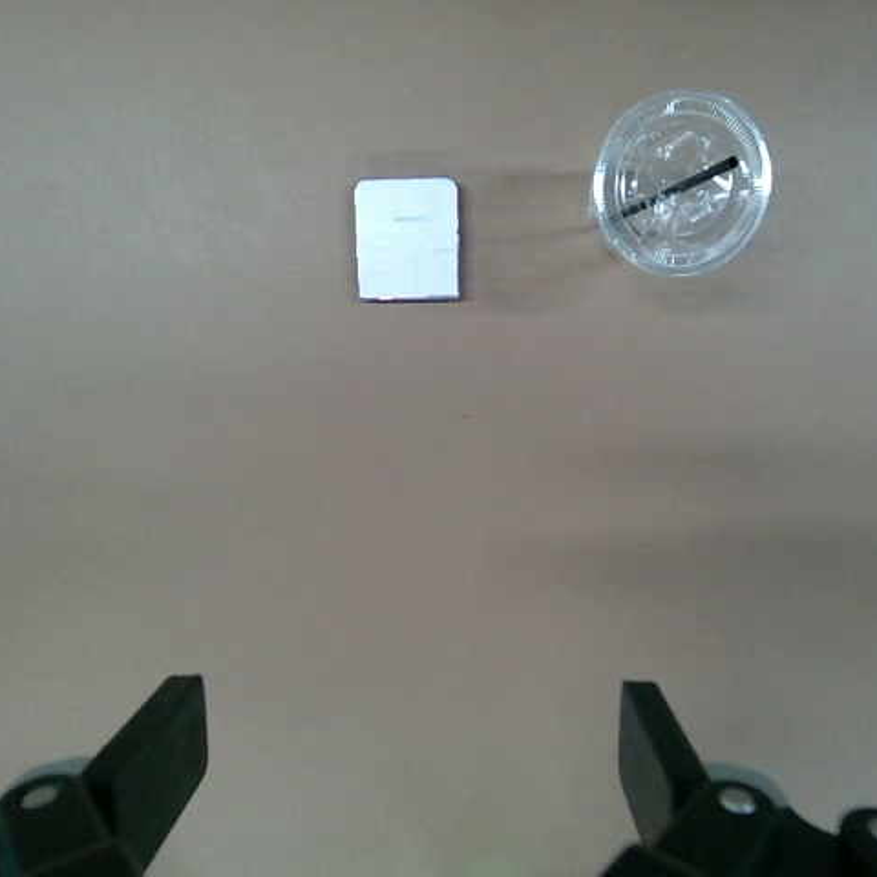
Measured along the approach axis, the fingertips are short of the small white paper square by 36.8 centimetres.
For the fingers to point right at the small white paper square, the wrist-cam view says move up.
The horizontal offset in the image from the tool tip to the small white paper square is 2.8 centimetres to the left.
